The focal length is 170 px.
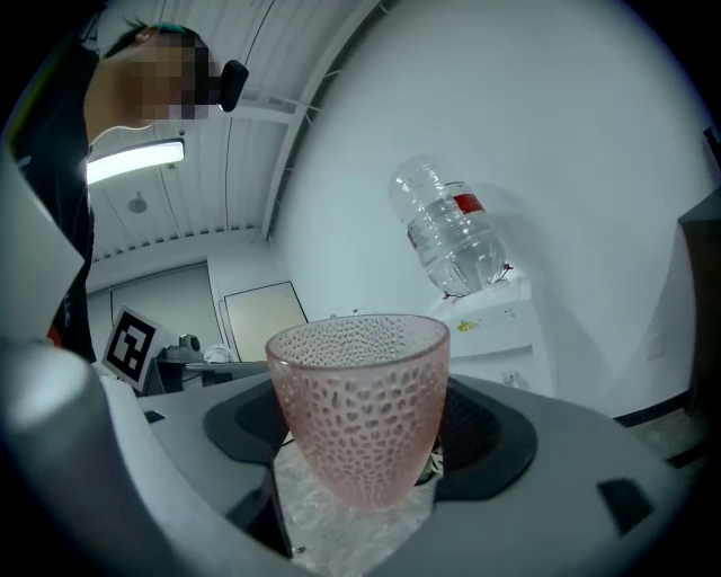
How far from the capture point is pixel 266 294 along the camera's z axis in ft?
6.37

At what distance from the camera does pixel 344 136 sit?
96.4cm

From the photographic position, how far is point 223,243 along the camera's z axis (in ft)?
6.50

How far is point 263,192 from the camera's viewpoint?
6.048 ft

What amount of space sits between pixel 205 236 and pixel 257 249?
32.11 inches

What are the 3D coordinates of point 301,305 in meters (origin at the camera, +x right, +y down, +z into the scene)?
(-0.739, 0.238, 2.009)

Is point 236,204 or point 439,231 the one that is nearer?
point 439,231

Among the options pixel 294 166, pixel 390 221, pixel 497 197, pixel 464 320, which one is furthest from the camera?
pixel 294 166

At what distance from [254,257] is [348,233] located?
1747 millimetres

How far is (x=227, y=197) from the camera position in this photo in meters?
1.62

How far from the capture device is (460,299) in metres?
0.43

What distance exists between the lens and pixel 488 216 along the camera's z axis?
0.38m

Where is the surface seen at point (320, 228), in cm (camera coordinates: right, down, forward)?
(-34.8, -49.4, 137.4)

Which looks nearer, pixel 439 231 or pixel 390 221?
pixel 439 231

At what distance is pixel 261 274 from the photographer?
6.882 ft

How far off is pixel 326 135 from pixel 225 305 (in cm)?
202.4

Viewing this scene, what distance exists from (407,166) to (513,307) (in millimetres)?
469

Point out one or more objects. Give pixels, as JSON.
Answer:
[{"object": "pink dimpled glass cup", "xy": [362, 405]}]
